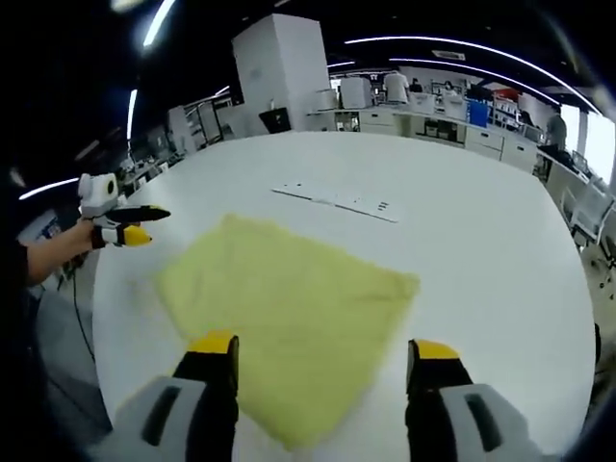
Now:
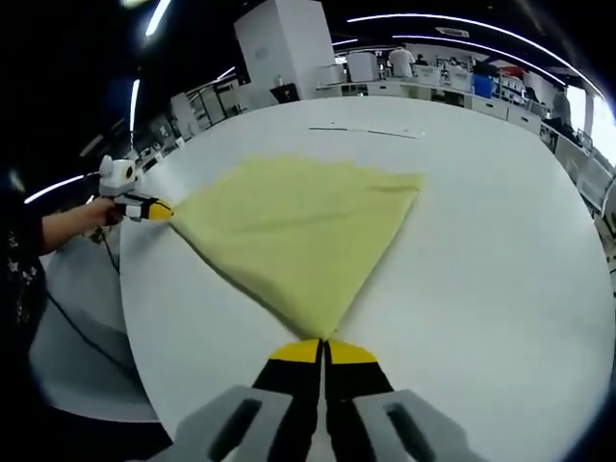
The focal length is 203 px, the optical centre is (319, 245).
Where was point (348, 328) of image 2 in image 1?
out of view
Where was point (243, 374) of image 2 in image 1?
out of view
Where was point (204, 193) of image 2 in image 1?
[157, 278]
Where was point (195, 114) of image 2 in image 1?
[191, 128]
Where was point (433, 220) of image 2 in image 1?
[371, 398]
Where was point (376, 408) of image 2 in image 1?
on the gripper
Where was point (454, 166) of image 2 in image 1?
[435, 282]
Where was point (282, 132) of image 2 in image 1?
[248, 188]
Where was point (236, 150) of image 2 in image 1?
[199, 208]
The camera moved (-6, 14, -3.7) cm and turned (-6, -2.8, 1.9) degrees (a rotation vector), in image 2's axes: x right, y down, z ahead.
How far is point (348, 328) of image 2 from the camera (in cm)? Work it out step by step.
In image 1: out of view, so can't triangulate
Depth by eye ~ 13.0 cm
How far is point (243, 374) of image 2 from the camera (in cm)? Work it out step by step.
In image 1: out of view, so can't triangulate
Depth by eye ~ 11.9 cm
